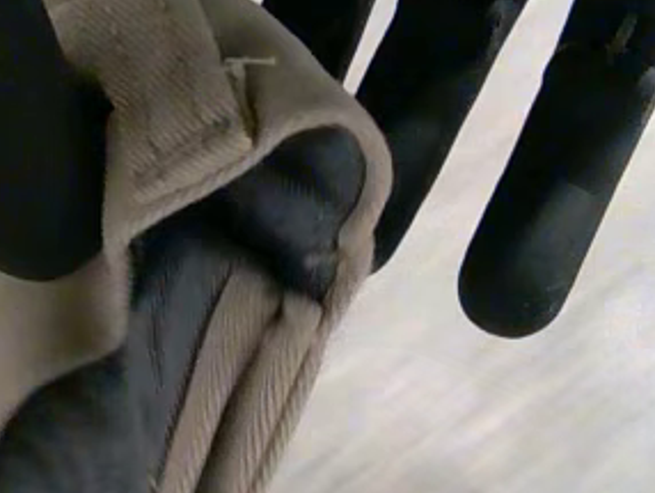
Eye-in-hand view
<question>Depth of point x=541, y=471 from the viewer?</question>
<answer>Close to 19.0 inches.</answer>
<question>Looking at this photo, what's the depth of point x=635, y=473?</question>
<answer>19.2 inches, roughly.</answer>
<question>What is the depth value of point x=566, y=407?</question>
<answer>19.0 inches.</answer>
